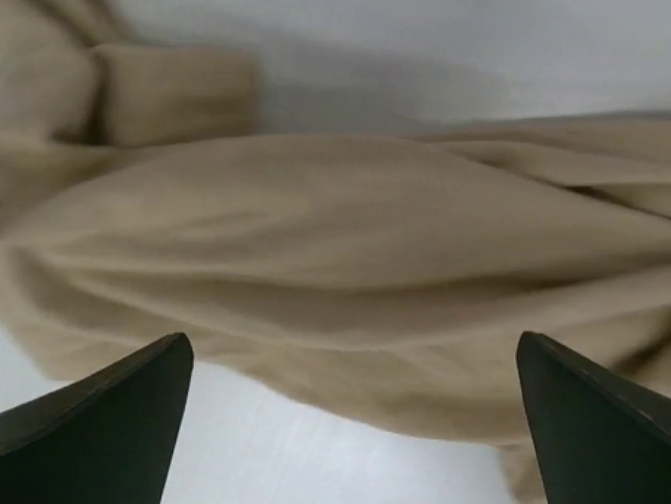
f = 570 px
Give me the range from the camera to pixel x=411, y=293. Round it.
24 centimeters
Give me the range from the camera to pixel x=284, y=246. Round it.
23 centimeters
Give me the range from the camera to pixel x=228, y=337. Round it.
26 centimeters
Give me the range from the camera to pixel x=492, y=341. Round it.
25 centimeters
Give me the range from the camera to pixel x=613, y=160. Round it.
22 centimeters
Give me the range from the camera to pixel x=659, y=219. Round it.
22 centimeters
